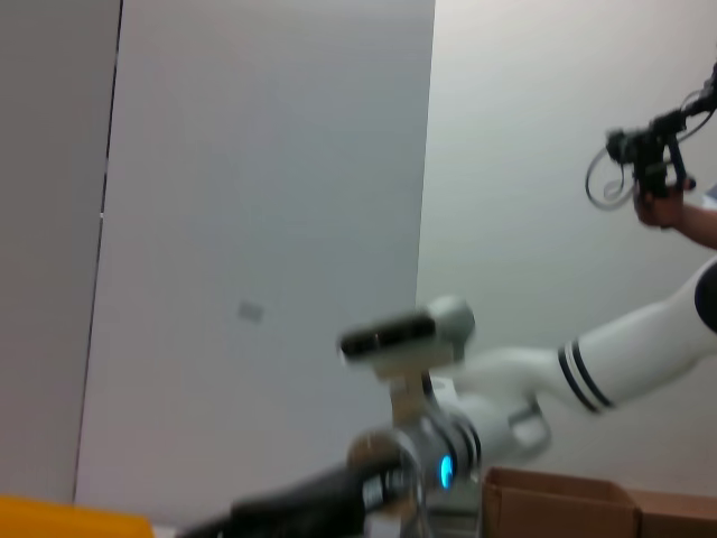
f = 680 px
- Give the pixel coordinates of a cardboard box.
- (559, 504)
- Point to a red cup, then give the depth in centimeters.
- No red cup in view, so I can't say.
